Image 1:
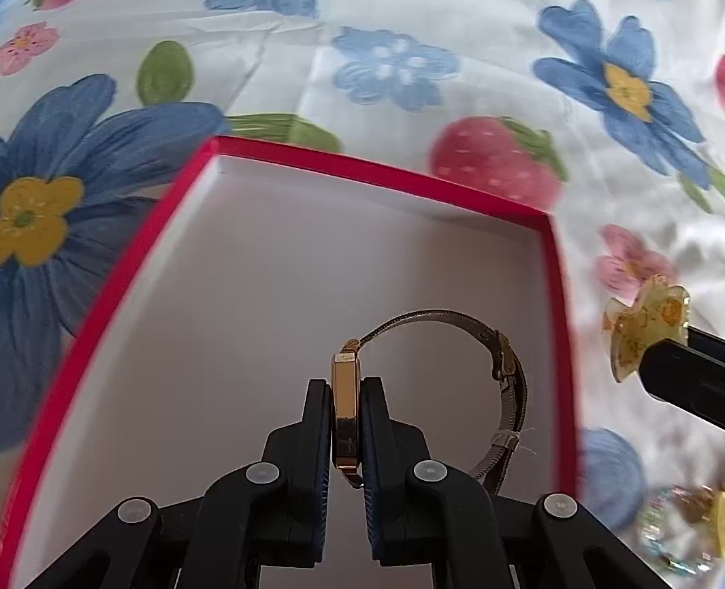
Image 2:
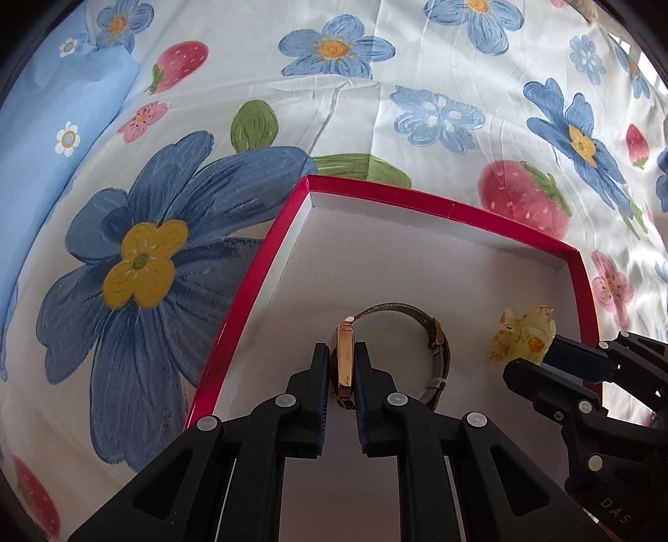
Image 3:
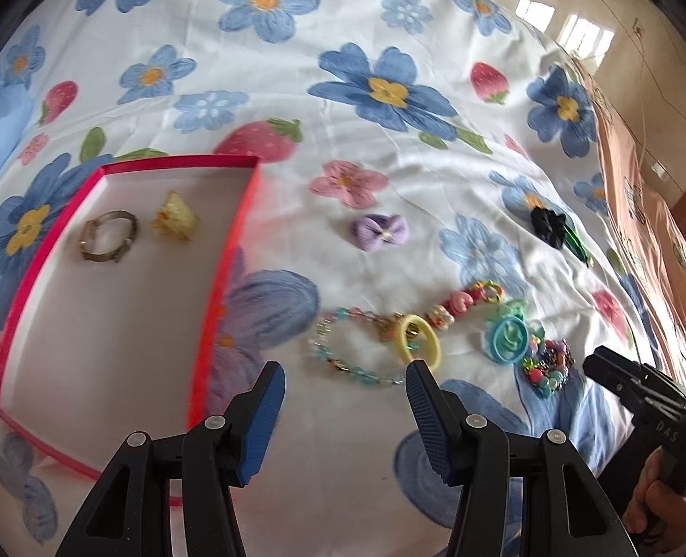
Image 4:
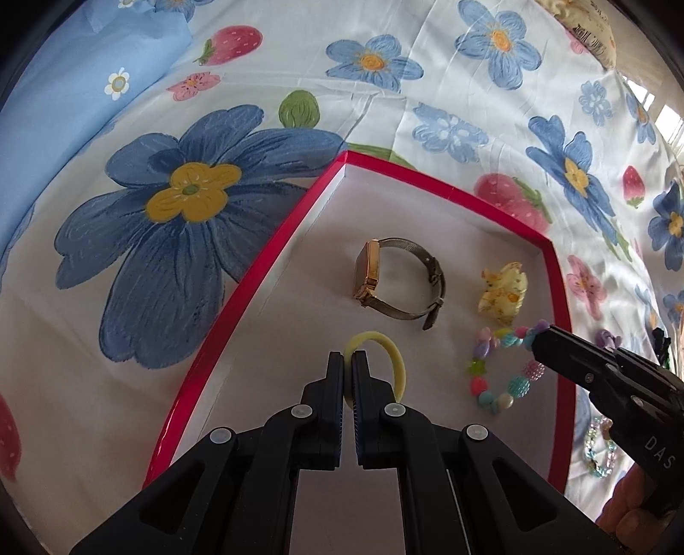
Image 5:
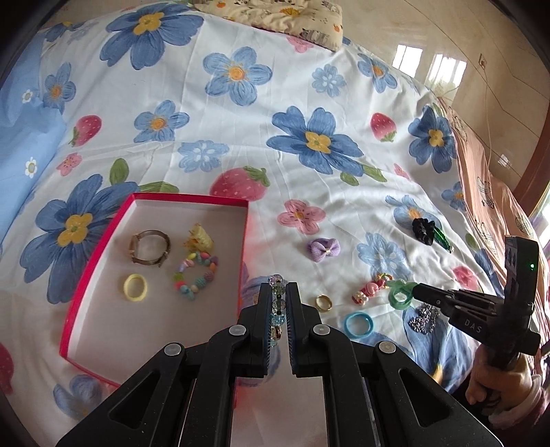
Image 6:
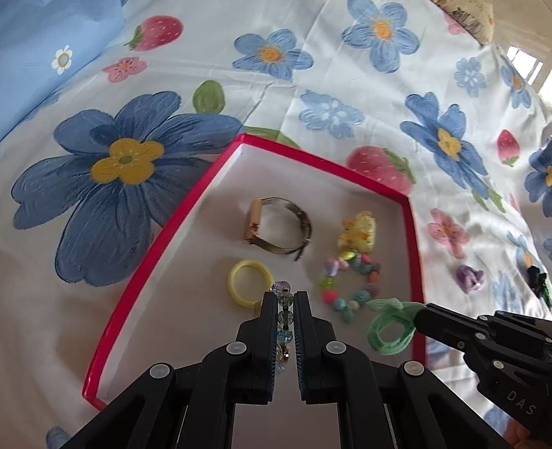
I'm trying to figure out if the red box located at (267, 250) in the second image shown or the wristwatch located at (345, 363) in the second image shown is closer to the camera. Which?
wristwatch

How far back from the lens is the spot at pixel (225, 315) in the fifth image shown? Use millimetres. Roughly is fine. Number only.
222

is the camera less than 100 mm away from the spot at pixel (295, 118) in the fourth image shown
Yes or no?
No.

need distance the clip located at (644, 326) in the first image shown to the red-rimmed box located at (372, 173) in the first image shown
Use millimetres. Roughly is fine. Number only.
170

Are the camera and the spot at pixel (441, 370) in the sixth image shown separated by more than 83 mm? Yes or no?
Yes.

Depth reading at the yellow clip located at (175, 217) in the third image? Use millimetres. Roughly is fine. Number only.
196

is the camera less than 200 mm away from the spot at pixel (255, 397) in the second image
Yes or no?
Yes.

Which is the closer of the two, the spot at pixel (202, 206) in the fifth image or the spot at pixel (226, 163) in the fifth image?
spot at pixel (202, 206) in the fifth image

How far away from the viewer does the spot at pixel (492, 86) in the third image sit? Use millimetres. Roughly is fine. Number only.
485

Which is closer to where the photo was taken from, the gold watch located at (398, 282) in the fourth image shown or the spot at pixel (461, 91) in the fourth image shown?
gold watch located at (398, 282) in the fourth image shown

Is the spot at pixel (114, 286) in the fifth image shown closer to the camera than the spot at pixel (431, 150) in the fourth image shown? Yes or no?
Yes.

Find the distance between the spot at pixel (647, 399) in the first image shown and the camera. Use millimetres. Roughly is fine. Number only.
201

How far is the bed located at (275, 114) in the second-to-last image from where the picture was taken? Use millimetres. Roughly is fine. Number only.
510

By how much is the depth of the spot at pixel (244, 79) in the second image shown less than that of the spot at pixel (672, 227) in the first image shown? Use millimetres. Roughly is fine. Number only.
63

